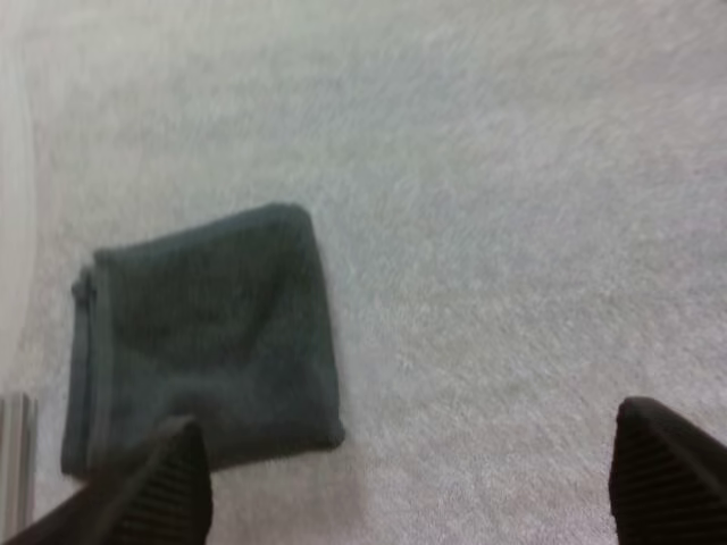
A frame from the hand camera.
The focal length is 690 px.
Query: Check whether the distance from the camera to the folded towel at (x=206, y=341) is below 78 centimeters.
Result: Yes.
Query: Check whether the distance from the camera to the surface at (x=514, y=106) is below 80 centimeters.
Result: Yes.
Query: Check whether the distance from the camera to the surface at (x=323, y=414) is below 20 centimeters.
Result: No.
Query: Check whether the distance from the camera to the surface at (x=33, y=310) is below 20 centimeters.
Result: No.
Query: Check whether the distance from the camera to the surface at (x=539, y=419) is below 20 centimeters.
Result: No.
